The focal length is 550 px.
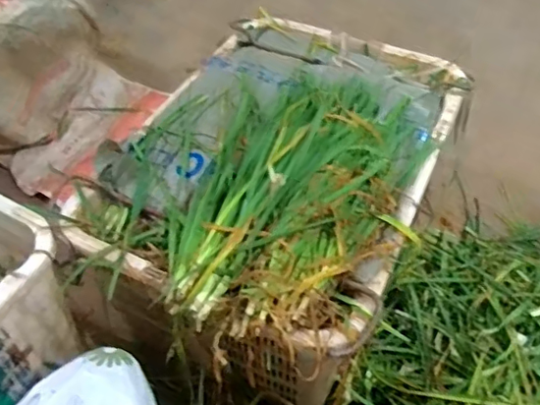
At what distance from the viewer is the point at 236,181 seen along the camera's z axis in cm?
81.3

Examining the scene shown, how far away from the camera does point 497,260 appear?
1.150 meters

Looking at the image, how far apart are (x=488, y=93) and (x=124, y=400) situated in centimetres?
153.3

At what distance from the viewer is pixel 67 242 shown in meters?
0.801

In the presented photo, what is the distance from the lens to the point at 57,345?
0.936m

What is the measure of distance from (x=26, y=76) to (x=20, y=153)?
205 millimetres

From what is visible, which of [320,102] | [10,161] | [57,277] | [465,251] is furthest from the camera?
[10,161]

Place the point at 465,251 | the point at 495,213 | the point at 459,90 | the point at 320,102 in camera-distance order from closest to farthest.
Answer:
the point at 320,102
the point at 459,90
the point at 465,251
the point at 495,213

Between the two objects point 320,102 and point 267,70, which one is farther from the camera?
point 267,70

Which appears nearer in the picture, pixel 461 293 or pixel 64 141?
pixel 461 293

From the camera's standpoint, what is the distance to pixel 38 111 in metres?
1.554

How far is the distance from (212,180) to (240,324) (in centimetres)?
24.3

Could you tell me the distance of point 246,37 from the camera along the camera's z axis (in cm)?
117.4

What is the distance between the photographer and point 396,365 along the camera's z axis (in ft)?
3.117

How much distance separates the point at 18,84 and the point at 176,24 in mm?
862

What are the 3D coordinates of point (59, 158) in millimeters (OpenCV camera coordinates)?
(-562, -117, 1481)

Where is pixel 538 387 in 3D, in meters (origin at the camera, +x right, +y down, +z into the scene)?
(0.410, 0.282, 0.847)

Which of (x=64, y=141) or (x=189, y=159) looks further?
(x=64, y=141)

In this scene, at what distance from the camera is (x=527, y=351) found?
0.900m

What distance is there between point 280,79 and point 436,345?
1.783 ft

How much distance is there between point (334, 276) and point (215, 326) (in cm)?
16.3

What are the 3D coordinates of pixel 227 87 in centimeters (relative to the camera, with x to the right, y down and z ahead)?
(-7.7, -20.6, 100.0)

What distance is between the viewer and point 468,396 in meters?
0.855
